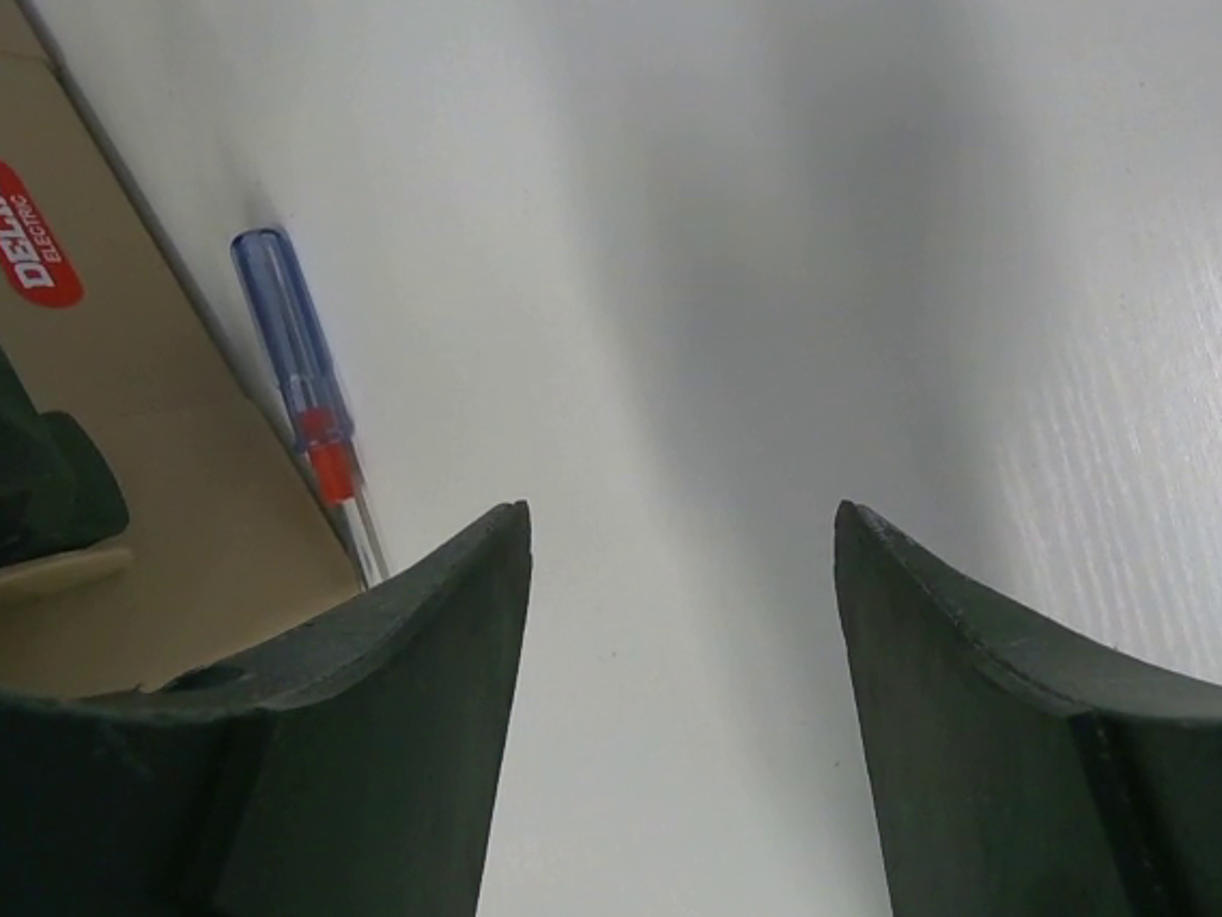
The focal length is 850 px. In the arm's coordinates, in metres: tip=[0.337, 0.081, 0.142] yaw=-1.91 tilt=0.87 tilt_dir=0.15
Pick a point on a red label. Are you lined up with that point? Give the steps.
Red label: at (33, 229)
Where the gripper would land if lowered straight down: (877, 430)
Error right in the picture ≈ -0.332 m
Error up in the picture ≈ 0.069 m
Picture right, in the arm's axes = (cos(yaw), sin(yaw)) = (cos(-1.91), sin(-1.91)) = (-0.333, -0.943)
Picture up, in the arm's axes = (-sin(yaw), cos(yaw)) = (0.943, -0.333)
Move = error right × picture right + error up × picture up = -0.332 × (-0.333, -0.943) + 0.069 × (0.943, -0.333) = (0.176, 0.290) m
Target = tip + move = (0.337, 0.081) + (0.176, 0.290) = (0.513, 0.371) m
Length of the move = √(0.176² + 0.290²) = 0.339 m
Lined up (within 0.02 m)? 0.339 ≥ 0.02, so no
